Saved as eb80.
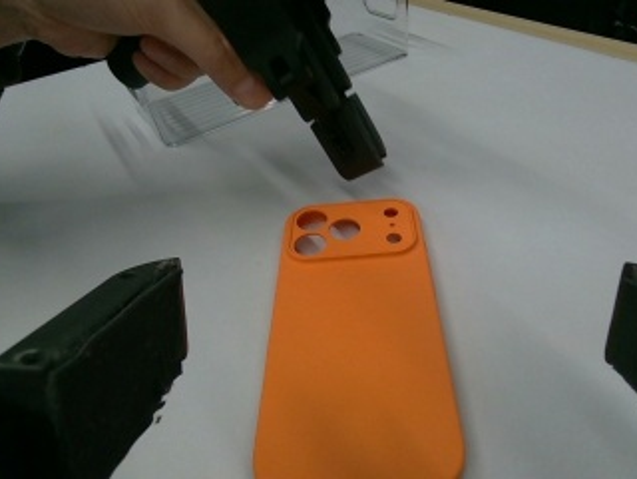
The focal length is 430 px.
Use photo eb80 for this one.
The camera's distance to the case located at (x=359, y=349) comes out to 178mm.
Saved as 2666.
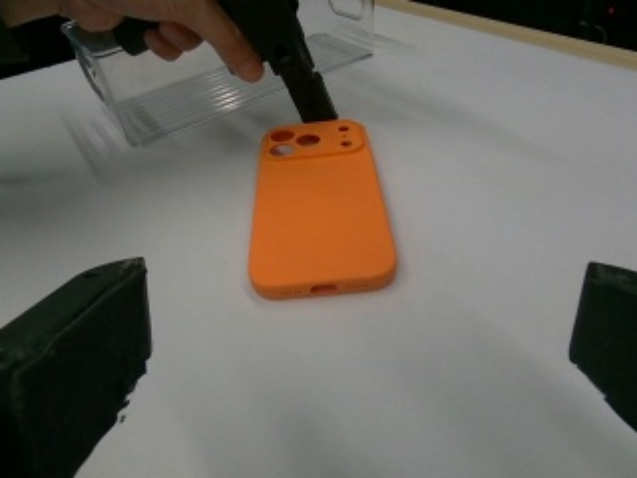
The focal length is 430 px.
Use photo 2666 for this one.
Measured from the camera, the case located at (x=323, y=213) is 240mm away.
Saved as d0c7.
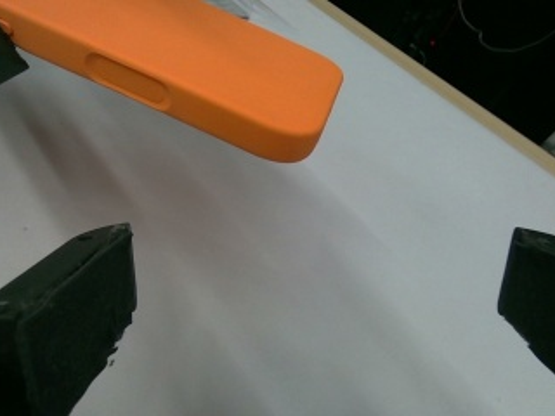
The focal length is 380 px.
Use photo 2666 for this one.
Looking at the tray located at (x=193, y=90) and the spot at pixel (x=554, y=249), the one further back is the tray located at (x=193, y=90).
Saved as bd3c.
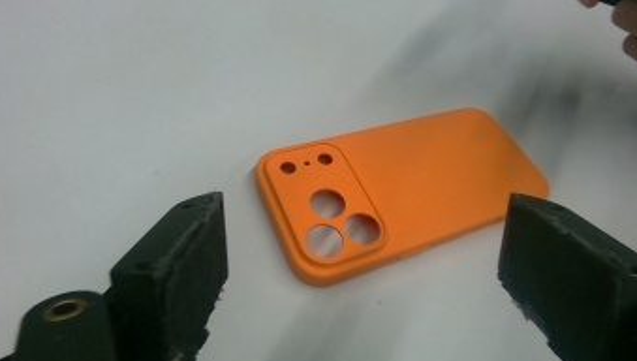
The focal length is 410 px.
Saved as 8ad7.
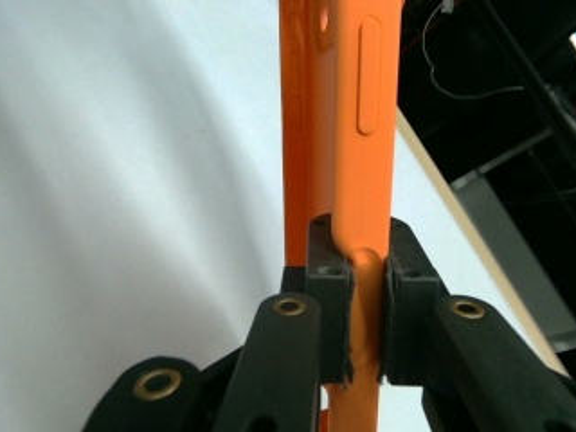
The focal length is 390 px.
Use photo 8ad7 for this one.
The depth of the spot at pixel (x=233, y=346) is 170mm.
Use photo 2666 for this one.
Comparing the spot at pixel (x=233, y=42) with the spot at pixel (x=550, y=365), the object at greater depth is the spot at pixel (x=233, y=42).
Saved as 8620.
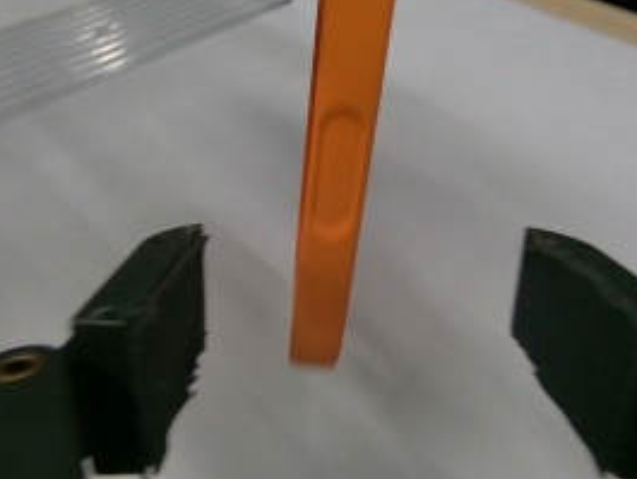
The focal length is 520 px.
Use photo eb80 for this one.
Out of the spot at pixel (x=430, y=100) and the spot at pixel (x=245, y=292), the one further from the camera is the spot at pixel (x=430, y=100).
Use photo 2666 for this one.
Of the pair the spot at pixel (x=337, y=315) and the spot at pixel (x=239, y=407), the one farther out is the spot at pixel (x=337, y=315).
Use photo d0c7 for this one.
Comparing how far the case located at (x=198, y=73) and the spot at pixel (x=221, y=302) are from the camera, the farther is the spot at pixel (x=221, y=302).
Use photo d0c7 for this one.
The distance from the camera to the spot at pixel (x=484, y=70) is 1295mm.
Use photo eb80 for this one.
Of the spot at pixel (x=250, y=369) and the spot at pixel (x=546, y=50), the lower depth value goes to the spot at pixel (x=250, y=369).
